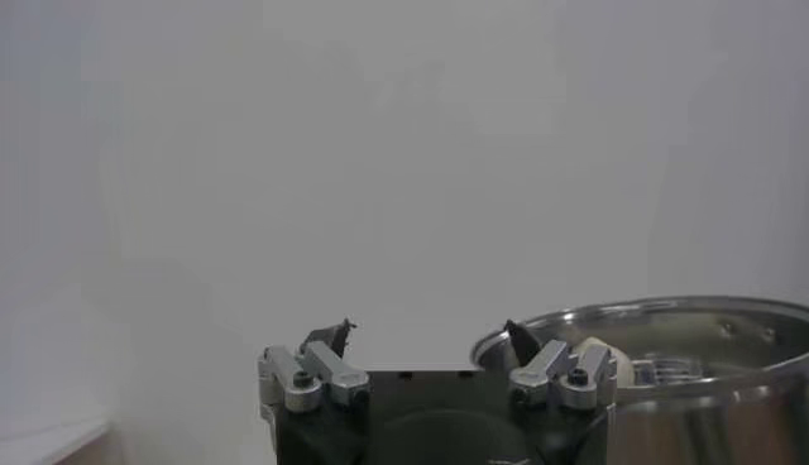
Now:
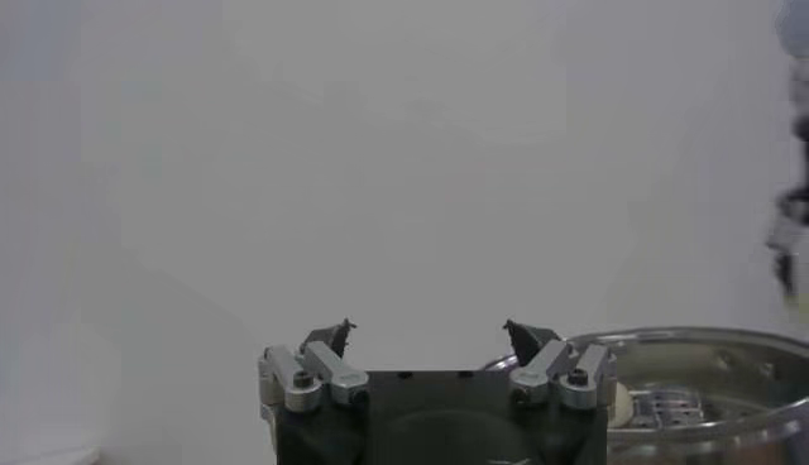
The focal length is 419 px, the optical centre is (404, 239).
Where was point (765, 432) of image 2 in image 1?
[764, 388]
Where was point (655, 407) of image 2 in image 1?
[656, 375]
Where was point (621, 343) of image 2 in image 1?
[624, 313]
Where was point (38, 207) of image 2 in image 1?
[41, 183]
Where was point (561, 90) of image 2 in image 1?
[566, 62]
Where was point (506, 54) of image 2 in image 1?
[509, 26]
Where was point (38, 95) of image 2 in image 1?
[36, 69]
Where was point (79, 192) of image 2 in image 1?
[80, 168]
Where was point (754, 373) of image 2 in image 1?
[755, 340]
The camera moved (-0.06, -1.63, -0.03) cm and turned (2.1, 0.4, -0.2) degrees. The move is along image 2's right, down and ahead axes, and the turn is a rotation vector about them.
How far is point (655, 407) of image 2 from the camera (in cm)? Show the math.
In image 1: (656, 375)
Lens distortion: small
Without the rotation = (656, 375) rotated by (-2.1, -0.4, 0.2) degrees = (655, 392)
Disparity in y = 392 - 407 = -15 px
Pixels from centre = 392 - 239 = 153 px
Depth = (focal length * move down - pixels from centre * move ahead) / disparity = (419 * (-1.63) - 153 * (-0.03)) / (-15) = (-682.97 - (-4.59)) / (-15) = -678.38 / (-15) = 45.2 cm
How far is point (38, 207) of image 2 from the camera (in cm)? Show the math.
In image 1: (41, 183)
Lens distortion: small
Without the rotation = (41, 183) rotated by (-2.1, -0.4, 0.2) degrees = (38, 197)
Disparity in y = 197 - 207 = -10 px
Pixels from centre = 197 - 239 = -42 px
Depth = (focal length * move down - pixels from centre * move ahead) / disparity = (419 * (-1.63) - (-42) * (-0.03)) / (-10) = (-682.97 - 1.26) / (-10) = -684.23 / (-10) = 68.4 cm
